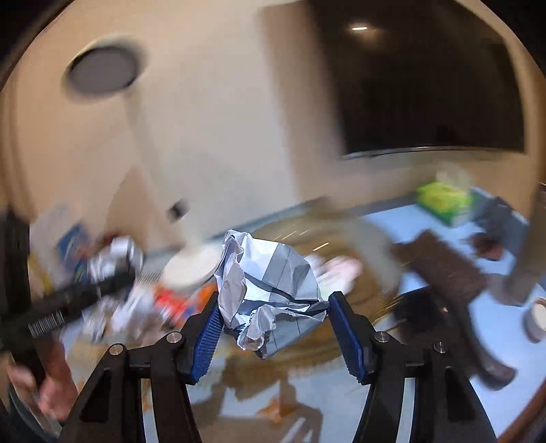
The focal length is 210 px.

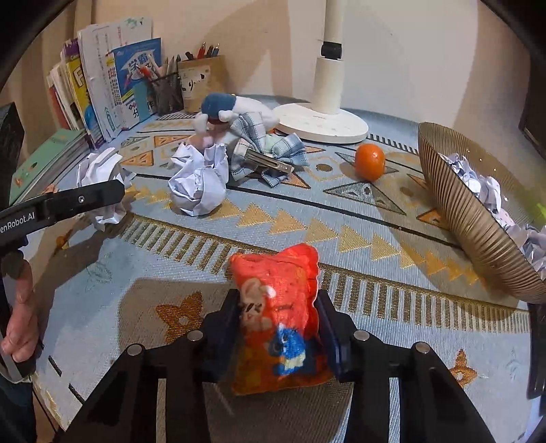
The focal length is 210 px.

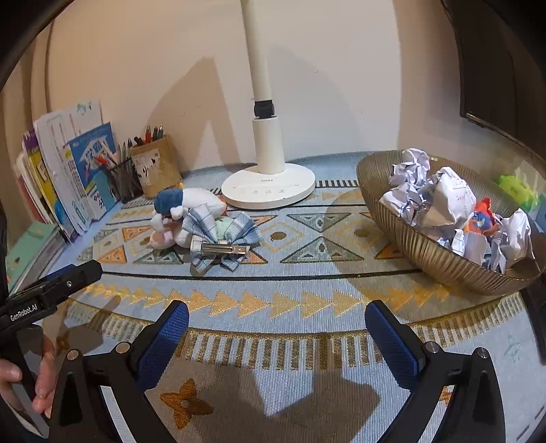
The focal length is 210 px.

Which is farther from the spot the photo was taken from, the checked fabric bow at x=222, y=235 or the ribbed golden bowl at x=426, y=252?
It's the checked fabric bow.

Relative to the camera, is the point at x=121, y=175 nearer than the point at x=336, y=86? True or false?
false

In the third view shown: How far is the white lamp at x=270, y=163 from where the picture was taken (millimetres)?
Estimated at 341mm.

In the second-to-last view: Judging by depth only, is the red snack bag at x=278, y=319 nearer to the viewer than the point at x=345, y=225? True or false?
true

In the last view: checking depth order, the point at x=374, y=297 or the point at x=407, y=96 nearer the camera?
It looks like the point at x=374, y=297 is nearer.

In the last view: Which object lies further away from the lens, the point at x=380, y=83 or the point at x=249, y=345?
I think the point at x=380, y=83.

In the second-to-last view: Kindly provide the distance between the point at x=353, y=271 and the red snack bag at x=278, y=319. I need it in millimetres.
Straight line: 73mm.

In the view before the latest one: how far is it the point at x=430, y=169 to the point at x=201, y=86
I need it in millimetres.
Roughly 384mm.

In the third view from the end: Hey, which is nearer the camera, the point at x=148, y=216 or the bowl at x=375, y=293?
The bowl at x=375, y=293 is nearer the lens.

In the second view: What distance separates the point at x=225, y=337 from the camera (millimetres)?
The camera is 77mm from the point at x=225, y=337.

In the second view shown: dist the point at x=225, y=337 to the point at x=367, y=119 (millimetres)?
Roughly 418mm in a straight line.

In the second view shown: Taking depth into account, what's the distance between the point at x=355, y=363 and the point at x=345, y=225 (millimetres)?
Close to 118mm.

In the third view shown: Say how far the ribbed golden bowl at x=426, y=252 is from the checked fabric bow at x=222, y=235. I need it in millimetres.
Somewhere around 188mm.

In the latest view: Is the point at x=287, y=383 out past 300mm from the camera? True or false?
false

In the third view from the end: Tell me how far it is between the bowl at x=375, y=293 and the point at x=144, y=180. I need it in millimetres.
It's about 547mm.

